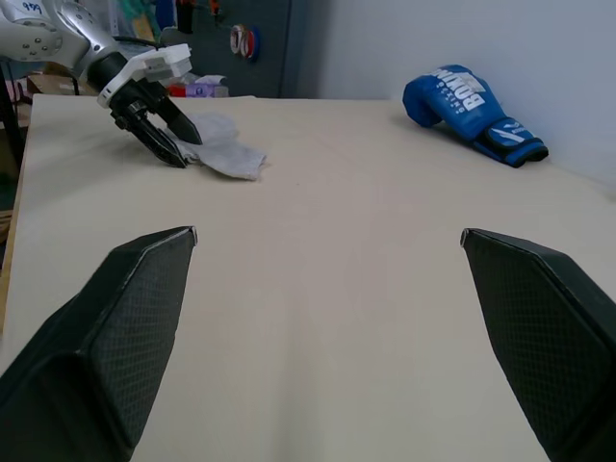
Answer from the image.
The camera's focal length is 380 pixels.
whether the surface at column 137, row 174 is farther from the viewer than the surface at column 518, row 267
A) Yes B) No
A
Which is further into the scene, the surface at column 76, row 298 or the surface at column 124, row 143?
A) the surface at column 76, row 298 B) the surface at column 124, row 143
B
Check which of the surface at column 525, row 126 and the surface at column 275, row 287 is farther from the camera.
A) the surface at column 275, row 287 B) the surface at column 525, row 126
B
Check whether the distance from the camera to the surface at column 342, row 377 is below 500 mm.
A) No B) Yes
B
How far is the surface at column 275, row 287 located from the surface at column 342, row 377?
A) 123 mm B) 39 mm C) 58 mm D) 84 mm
D
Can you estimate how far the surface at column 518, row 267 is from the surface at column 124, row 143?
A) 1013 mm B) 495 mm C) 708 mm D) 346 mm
B
